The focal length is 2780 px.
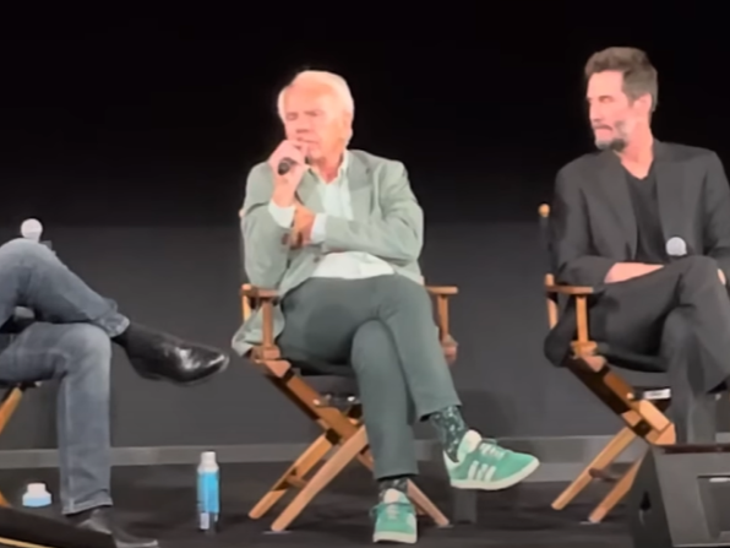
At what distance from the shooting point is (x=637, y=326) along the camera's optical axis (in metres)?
6.48

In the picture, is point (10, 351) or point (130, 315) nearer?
point (10, 351)

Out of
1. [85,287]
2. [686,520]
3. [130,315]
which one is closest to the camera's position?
[686,520]

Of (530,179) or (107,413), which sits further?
(530,179)

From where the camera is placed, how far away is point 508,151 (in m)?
8.81

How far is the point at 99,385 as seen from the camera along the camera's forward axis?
5.85 metres

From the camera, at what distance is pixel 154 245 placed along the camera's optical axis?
8.76 metres

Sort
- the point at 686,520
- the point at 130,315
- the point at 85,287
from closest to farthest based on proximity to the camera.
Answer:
the point at 686,520, the point at 85,287, the point at 130,315

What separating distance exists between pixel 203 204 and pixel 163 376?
242 cm

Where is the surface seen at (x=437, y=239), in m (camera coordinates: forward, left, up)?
(8.89, -0.23, 0.11)

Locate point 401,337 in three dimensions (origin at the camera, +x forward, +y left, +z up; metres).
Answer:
(6.16, -0.08, -0.14)

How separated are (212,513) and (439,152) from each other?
8.44 feet

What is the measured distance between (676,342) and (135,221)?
2.82 m

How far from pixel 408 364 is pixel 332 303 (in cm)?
30

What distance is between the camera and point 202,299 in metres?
8.78

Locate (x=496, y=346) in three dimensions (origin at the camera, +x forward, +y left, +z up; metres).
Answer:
(8.88, -0.42, -0.23)

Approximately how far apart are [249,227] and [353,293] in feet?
1.29

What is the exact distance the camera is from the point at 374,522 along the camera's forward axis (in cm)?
639

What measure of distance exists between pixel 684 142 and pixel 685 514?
3.85 metres

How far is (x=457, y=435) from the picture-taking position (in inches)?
234

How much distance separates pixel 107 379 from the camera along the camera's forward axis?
5893mm

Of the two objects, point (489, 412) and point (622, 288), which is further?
point (489, 412)

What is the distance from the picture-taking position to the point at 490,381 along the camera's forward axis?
8.87 metres
